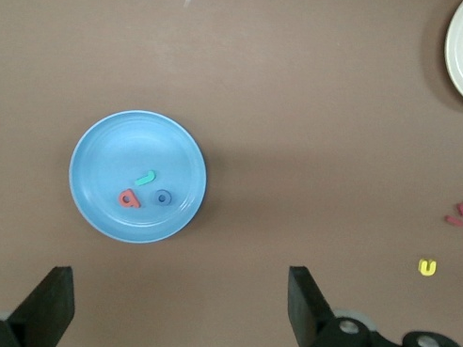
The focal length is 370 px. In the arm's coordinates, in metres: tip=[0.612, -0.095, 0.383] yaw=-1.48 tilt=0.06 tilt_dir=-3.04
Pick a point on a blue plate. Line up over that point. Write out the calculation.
Blue plate: pixel (130, 144)
Where the gripper would land: (198, 138)
Error right in the image ≈ -0.101 m
Error up in the image ≈ -0.005 m
Image right, in the arm's axes = (cos(yaw), sin(yaw)) = (cos(-1.48), sin(-1.48)) = (0.091, -0.996)
Image up, in the arm's axes = (-sin(yaw), cos(yaw)) = (0.996, 0.091)
Move = error right × image right + error up × image up = -0.101 × (0.091, -0.996) + (-0.005) × (0.996, 0.091) = (-0.014, 0.100) m
Target = tip + move = (0.612, -0.095) + (-0.014, 0.100) = (0.598, 0.005) m
Length of the move = √((-0.014)² + 0.100²) = 0.101 m
Lined up before the move (within 0.02 m)? 0.101 ≥ 0.02, so no
